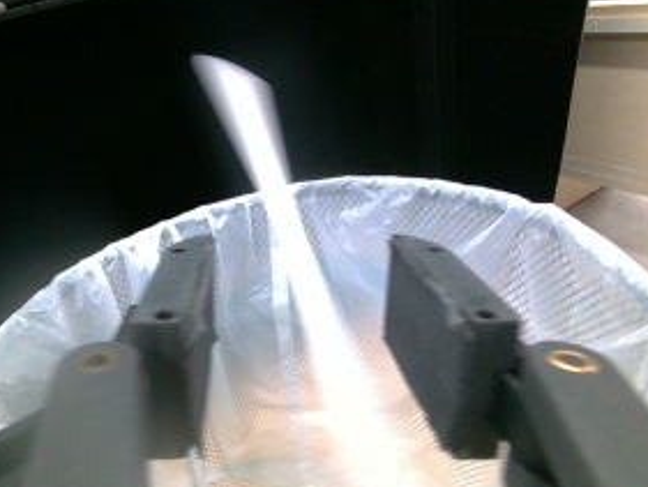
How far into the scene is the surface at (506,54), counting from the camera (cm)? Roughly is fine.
Close to 125 cm.
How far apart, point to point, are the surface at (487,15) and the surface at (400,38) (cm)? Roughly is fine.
29 cm or so.
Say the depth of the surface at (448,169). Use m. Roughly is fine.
Looks like 1.53 m.
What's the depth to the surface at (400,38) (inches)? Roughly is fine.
58 in from the camera.
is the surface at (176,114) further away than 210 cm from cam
No
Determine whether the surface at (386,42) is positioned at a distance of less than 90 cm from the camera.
No
